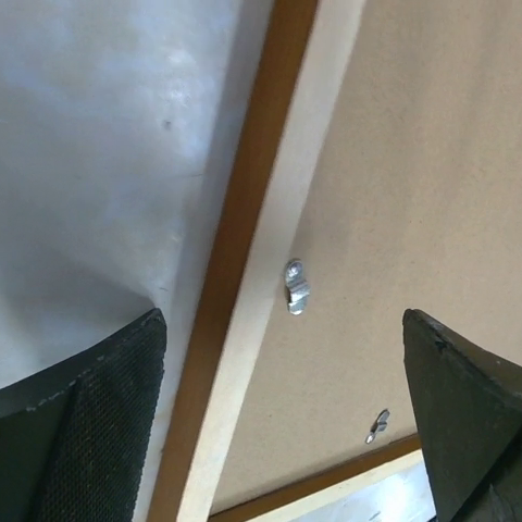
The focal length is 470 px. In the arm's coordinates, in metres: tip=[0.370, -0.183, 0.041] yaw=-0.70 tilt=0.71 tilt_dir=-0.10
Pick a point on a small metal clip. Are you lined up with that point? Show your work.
Small metal clip: pixel (295, 277)
Spot straight below the gripper: (266, 306)
Gap right in the image ≈ 0.017 m
Gap up in the image ≈ 0.003 m
Image right, in the arm's axes = (cos(yaw), sin(yaw)) = (cos(-0.70), sin(-0.70)) = (0.765, -0.644)
Image up, in the arm's axes = (-sin(yaw), cos(yaw)) = (0.644, 0.765)
Move = gap right × image right + gap up × image up = 0.017 × (0.765, -0.644) + 0.003 × (0.644, 0.765) = (0.015, -0.009) m
Goal = tip + move = (0.370, -0.183) + (0.015, -0.009) = (0.385, -0.192) m
Length of the move = √(0.015² + (-0.009)²) = 0.017 m
Lined up (within 0.02 m)? 0.017 < 0.02, so yes
